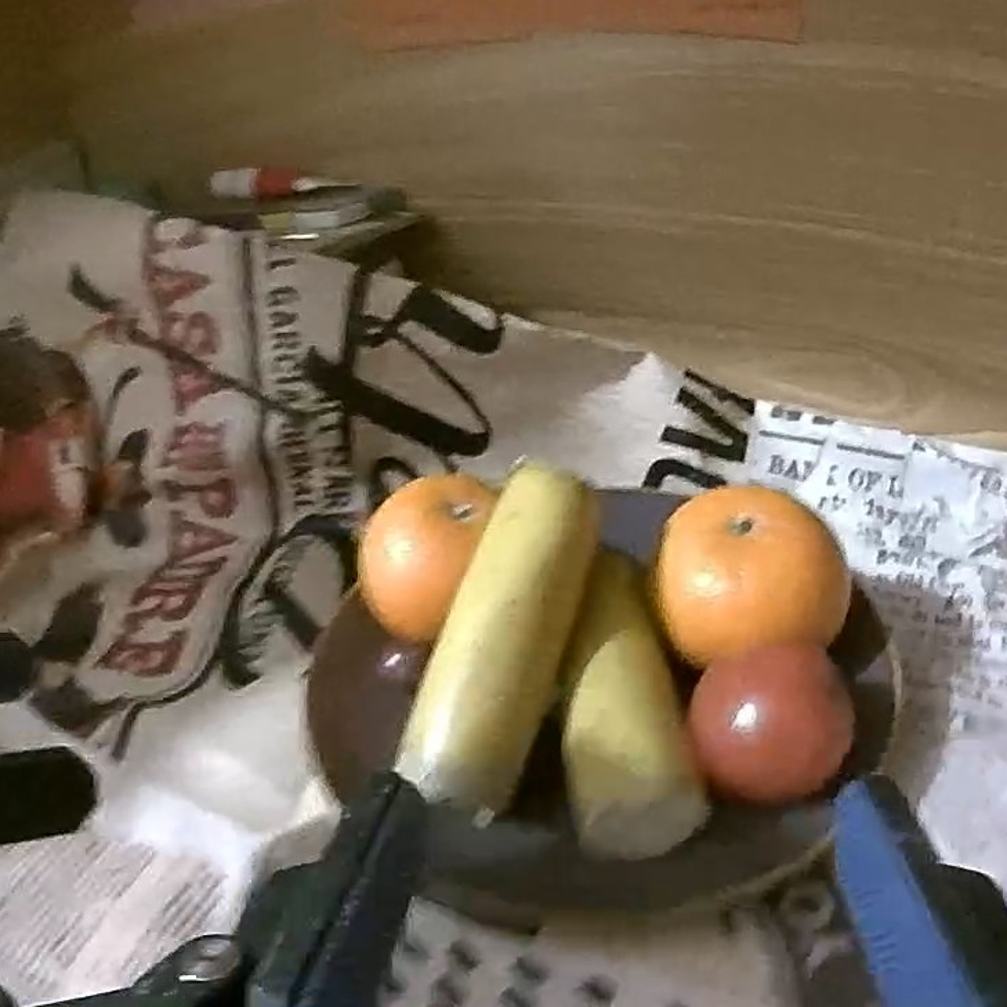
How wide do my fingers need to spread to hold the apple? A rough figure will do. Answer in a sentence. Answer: I'd put it at 5 cm.
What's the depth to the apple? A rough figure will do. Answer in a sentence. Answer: I'd estimate 23 cm.
